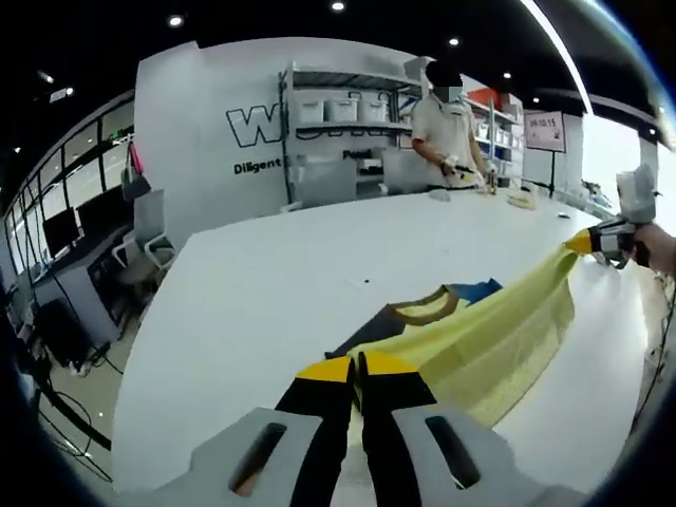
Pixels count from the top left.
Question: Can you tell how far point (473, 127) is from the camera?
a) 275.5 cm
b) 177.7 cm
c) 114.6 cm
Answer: c

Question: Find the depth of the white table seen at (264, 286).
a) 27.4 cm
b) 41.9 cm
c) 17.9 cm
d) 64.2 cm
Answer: b

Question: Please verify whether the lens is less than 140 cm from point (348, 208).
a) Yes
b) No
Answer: a

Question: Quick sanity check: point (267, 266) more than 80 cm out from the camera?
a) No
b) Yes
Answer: a

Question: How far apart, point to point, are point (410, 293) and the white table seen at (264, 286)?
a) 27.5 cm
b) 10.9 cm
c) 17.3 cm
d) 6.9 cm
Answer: a

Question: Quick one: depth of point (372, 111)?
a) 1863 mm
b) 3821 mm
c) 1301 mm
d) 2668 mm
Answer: a

